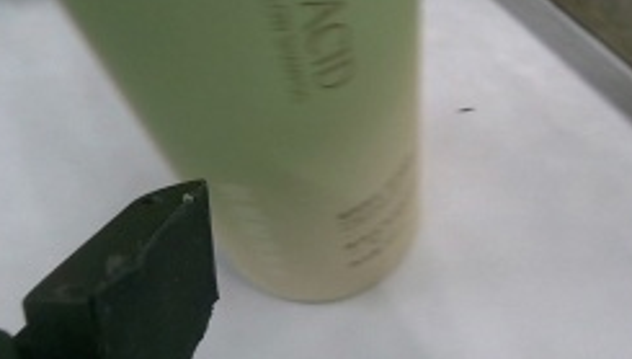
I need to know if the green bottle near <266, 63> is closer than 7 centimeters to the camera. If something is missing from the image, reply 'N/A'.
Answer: Nope.
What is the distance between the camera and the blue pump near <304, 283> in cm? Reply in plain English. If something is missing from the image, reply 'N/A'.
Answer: N/A
